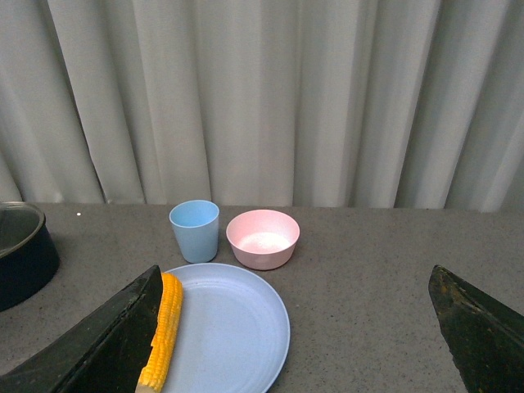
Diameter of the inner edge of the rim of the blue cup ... 70 mm
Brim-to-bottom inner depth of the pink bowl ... 43 mm
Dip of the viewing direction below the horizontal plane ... 30°
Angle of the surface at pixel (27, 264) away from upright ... 4°
